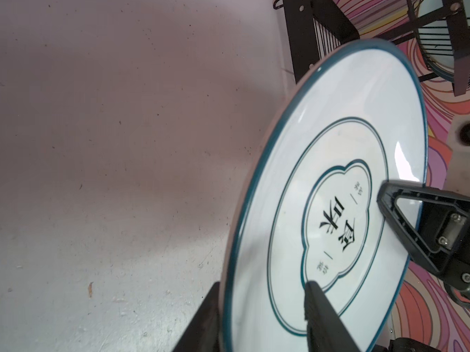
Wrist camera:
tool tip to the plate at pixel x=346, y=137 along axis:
6.8cm
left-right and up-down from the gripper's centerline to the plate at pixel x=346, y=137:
right by 4.8cm / up by 3.8cm
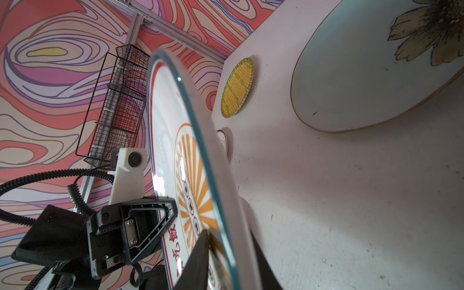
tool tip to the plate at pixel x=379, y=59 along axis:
16.3cm
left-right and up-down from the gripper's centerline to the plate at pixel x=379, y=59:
right by 18.6cm / up by 8.6cm
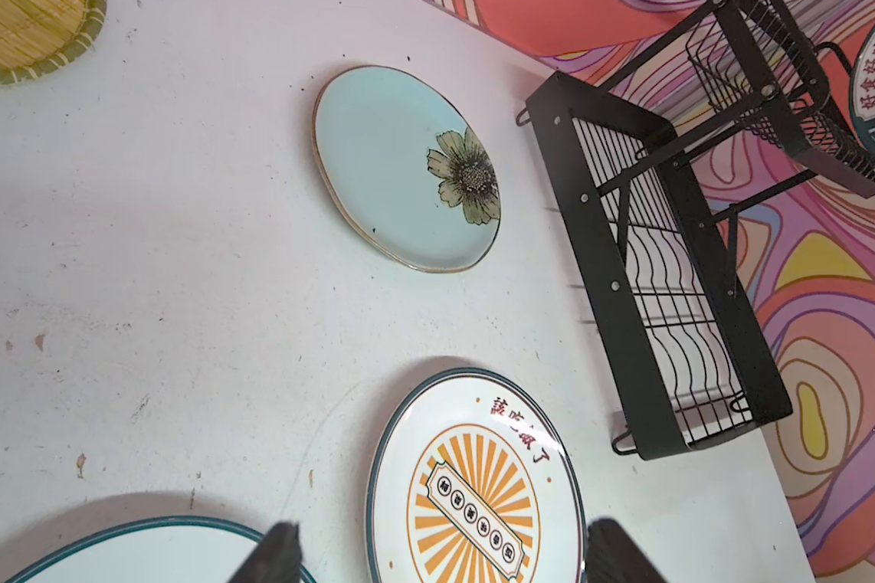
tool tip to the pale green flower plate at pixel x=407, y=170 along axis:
40.1cm
